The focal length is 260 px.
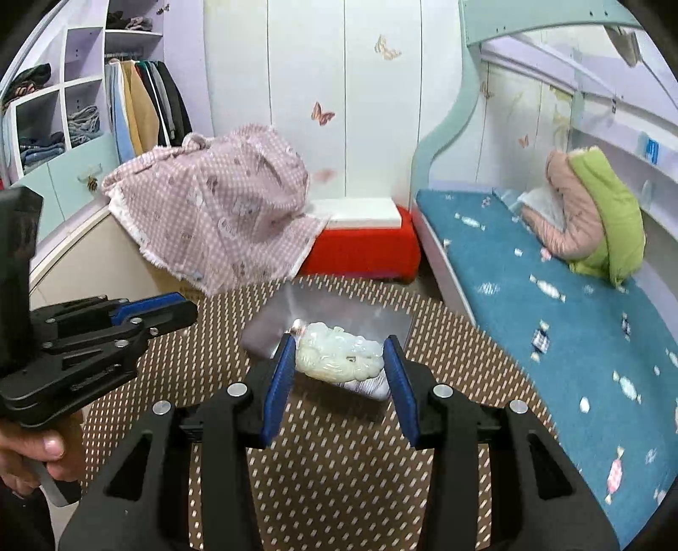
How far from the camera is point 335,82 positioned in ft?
3.512

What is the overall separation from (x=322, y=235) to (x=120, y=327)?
3.782ft

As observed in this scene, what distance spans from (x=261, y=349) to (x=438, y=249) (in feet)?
3.148

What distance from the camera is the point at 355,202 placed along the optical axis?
1.404 meters

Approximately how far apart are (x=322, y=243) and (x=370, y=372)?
1160 mm

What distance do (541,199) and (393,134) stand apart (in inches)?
33.78

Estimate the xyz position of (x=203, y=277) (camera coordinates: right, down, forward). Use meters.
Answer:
(-0.494, 0.006, 0.866)

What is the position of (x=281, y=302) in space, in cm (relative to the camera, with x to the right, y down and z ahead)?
(-5.9, 2.7, 26.5)

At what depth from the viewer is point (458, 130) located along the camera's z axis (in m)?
1.167

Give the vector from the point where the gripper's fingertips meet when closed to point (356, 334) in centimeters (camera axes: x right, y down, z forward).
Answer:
(1.5, 1.7, 10.7)

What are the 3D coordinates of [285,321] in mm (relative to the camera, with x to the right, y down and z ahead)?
(-50, 43, 242)

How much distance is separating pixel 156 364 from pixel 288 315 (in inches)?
8.19

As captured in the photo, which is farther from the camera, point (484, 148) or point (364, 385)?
point (484, 148)

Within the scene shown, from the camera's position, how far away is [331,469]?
0.185 metres

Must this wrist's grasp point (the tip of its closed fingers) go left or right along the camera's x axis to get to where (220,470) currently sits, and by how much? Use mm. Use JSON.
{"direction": "left", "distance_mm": 27}

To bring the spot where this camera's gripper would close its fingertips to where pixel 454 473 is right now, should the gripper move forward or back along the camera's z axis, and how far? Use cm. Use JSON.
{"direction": "back", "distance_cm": 8.8}

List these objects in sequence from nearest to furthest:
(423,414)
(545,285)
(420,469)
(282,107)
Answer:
(423,414) → (420,469) → (545,285) → (282,107)

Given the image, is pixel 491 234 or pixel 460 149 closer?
pixel 491 234

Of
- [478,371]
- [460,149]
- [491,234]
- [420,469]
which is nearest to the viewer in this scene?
[420,469]

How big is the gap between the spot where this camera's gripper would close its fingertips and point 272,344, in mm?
108

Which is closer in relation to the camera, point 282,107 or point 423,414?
point 423,414

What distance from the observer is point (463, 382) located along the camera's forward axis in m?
0.244

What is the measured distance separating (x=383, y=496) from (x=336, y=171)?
1445mm

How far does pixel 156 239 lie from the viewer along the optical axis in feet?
2.534

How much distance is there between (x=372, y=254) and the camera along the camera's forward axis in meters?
1.294

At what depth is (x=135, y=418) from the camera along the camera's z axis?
202mm

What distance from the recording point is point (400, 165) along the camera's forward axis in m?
1.343
